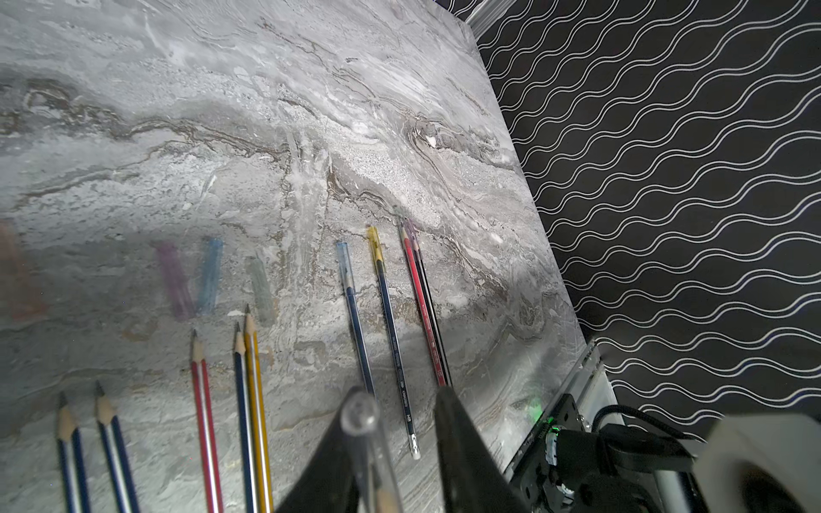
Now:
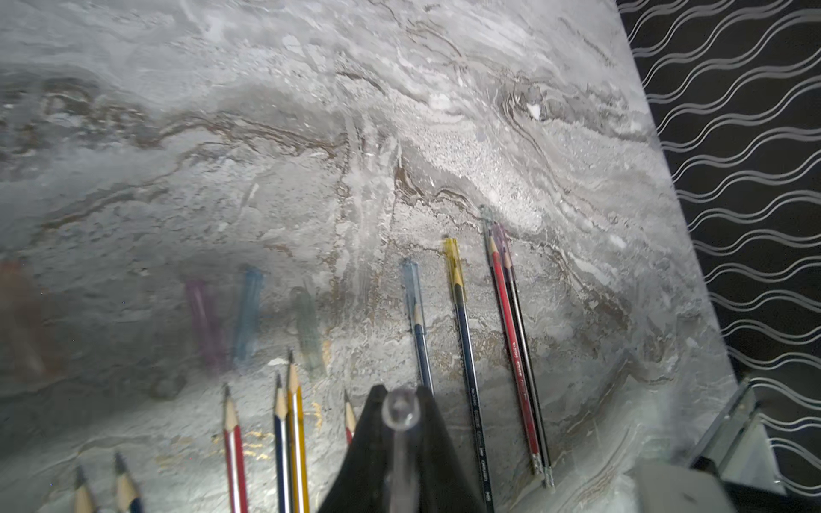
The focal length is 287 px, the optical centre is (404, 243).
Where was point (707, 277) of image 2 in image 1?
[562, 268]
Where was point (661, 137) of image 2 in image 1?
[524, 168]
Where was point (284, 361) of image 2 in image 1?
[241, 312]
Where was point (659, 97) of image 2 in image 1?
[521, 140]
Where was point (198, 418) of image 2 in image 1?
[168, 355]
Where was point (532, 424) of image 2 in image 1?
[440, 366]
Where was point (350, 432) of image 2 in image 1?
[298, 370]
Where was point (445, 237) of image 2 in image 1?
[368, 227]
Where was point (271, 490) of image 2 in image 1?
[232, 414]
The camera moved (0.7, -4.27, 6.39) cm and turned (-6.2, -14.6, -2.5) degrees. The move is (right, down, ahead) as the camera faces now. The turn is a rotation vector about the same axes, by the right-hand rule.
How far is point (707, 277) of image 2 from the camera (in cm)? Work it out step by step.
In image 1: (562, 268)
Lens distortion: small
Without the rotation = (562, 268) rotated by (6.2, 14.6, 2.5) degrees = (673, 249)
Shift in x = 673 - 707 = -34 px
Pixels from centre = 673 - 404 = 269 px
Depth = (focal length * move right - pixels from centre * move ahead) / shift = (287 * 0.7 - 269 * 6.39) / (-34) = (200.9 - 1718.91) / (-34) = -1518.01 / (-34) = 44.6 cm
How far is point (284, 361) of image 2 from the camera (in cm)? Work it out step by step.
In image 1: (241, 312)
Lens distortion: small
Without the rotation = (241, 312) rotated by (6.2, 14.6, 2.5) degrees = (327, 270)
Shift in y = 270 - 361 = -91 px
Pixels from centre = 270 - 243 = 27 px
Depth = (focal length * move down - pixels from centre * move ahead) / shift = (287 * (-4.27) - 27 * 6.39) / (-91) = (-1225.49 - 172.53) / (-91) = -1398.02 / (-91) = 15.4 cm
